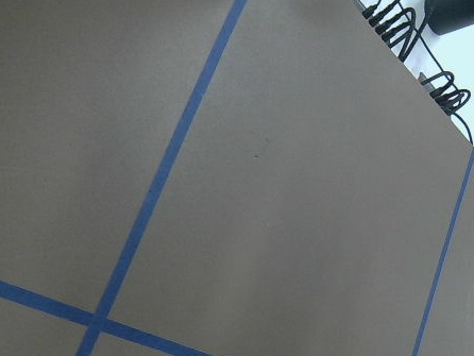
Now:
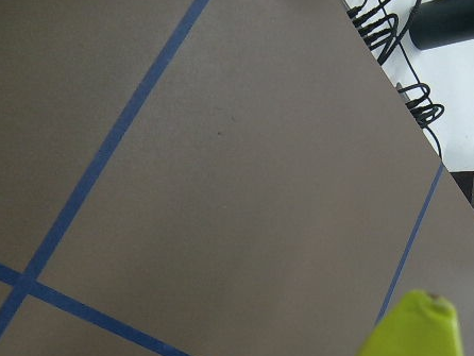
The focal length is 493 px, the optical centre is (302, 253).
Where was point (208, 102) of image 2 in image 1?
[243, 128]
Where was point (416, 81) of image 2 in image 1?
[439, 69]
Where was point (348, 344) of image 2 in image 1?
[398, 340]
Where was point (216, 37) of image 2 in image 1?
[243, 65]
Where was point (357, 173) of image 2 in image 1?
[391, 173]
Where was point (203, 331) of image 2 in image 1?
[261, 345]
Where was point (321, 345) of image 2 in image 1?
[373, 345]
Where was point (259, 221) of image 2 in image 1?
[302, 234]
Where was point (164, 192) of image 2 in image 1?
[211, 220]
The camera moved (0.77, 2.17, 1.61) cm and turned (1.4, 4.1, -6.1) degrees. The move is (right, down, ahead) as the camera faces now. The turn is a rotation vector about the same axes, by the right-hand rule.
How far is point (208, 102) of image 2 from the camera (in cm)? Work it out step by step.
In image 1: (243, 128)
Lens distortion: small
Without the rotation = (243, 128) rotated by (-1.4, -4.1, 6.1) degrees = (220, 132)
Disparity in y = 132 - 102 = 30 px
Pixels from centre = 132 - 253 = -121 px
Depth = (focal length × move down - pixels from centre × move ahead) / disparity = (493 × 2.17 - (-121) × 1.61) / 30 = (1069.81 - (-194.81)) / 30 = 1264.62 / 30 = 42.2 cm
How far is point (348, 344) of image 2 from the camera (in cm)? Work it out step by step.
In image 1: (398, 340)
Lens distortion: small
Without the rotation = (398, 340) rotated by (-1.4, -4.1, 6.1) degrees = (352, 359)
Disparity in y = 359 - 344 = 15 px
Pixels from centre = 359 - 253 = 106 px
Depth = (focal length × move down - pixels from centre × move ahead) / disparity = (493 × 2.17 - 106 × 1.61) / 15 = (1069.81 - 170.66) / 15 = 899.15 / 15 = 59.9 cm
